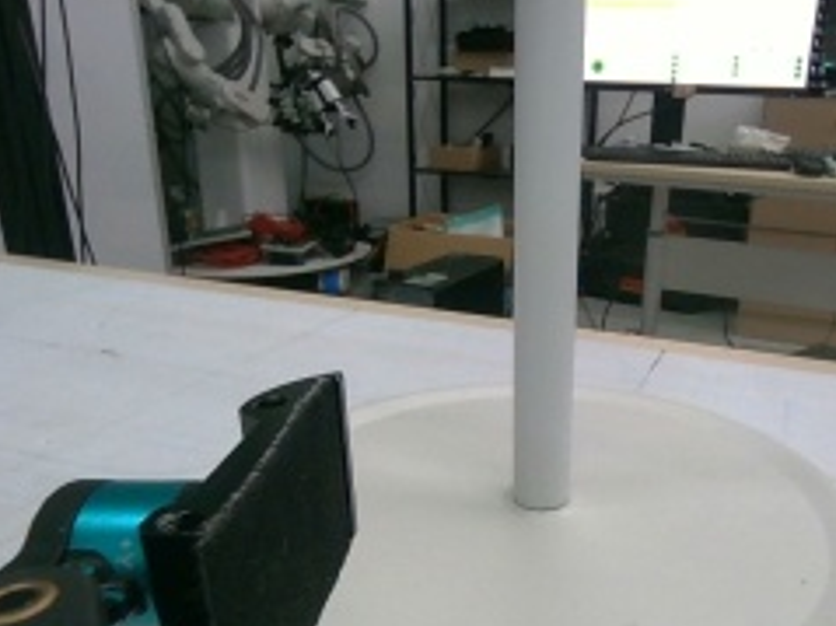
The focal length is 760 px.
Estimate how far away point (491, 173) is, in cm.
315.2
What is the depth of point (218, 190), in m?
2.887
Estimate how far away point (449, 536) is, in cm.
22.8
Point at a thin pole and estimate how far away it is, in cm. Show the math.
Position in the image: (547, 236)
Opposite edges: (515, 240), (578, 241)
Size in the image = √((578 - 515)² + (241 - 240)²) = 63 px
Physical size ≈ 1.8 cm
Depth = focal length × physical size / size in the image = 760 × 1.8 / 63 = 21.7 cm
